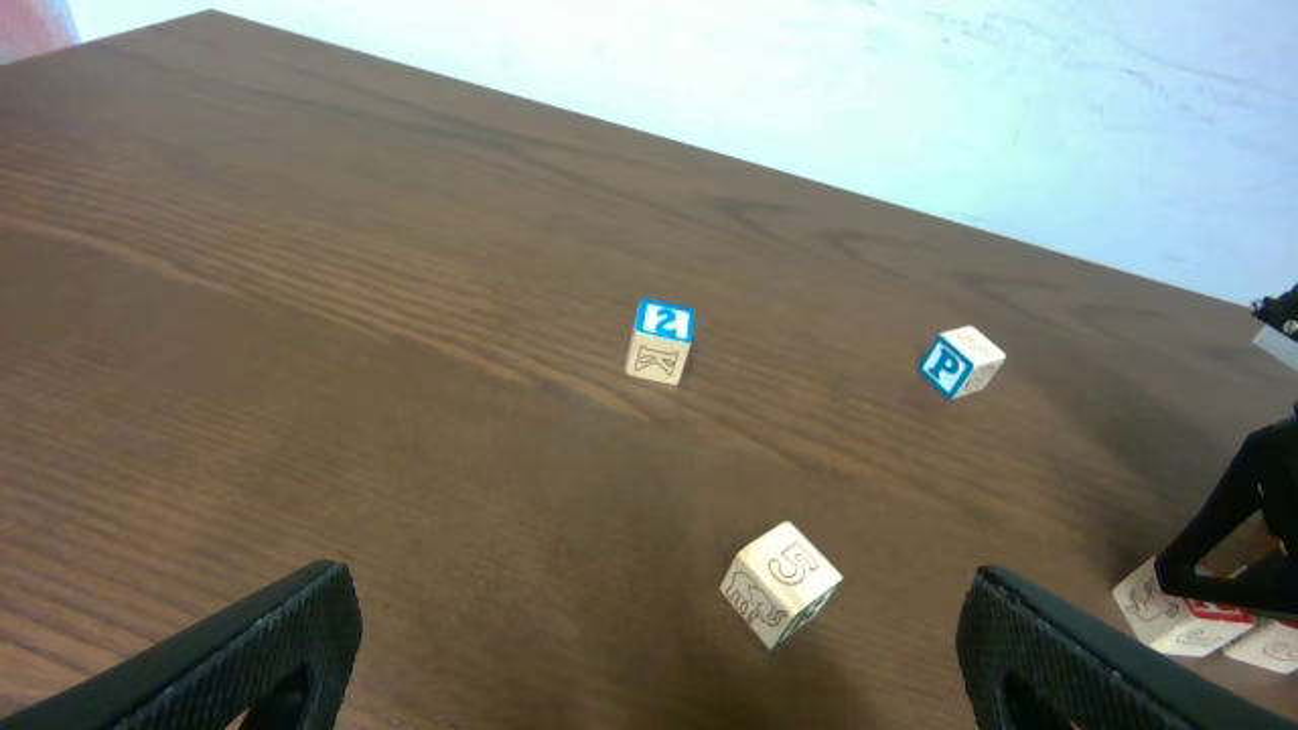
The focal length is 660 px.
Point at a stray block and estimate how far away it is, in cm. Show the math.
Position in the image: (664, 321)
Endpoints: (653, 380), (669, 305)
Size in the image = √((669 - 653)² + (380 - 305)²) = 77 px
Actual size ≈ 4.0 cm
Distance from the camera = focal length · actual size / size in the image = 660 · 4.0 / 77 = 34.3 cm
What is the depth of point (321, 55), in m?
0.576
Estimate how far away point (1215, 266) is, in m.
0.585
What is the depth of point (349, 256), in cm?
37.4
